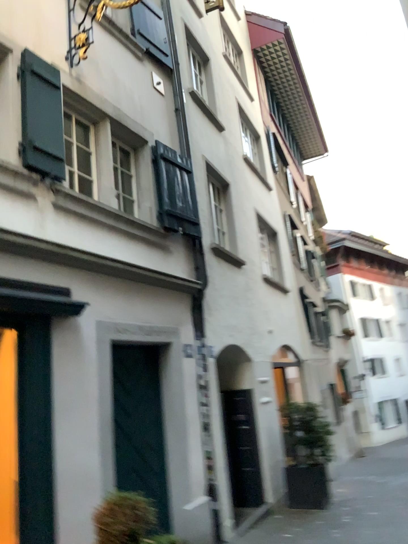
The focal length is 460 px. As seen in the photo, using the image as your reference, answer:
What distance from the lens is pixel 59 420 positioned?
358cm

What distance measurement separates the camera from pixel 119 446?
4.02 metres

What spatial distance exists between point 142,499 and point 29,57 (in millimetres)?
3805

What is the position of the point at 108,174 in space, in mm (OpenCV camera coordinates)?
(-1036, -1006, 4996)

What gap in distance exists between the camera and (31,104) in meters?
3.97

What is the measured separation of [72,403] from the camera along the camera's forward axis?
371cm

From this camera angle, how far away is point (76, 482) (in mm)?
3596

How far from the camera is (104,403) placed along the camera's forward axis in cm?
406

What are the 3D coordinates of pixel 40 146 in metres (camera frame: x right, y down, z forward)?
(-1.39, -1.02, 3.91)

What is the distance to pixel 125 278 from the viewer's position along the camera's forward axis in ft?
15.3

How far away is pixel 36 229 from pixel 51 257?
26cm

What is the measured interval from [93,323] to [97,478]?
129 centimetres

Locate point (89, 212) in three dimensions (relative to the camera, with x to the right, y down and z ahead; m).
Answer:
(-1.10, -0.52, 4.40)

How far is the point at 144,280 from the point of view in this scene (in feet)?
16.2

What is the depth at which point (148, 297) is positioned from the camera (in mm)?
4961
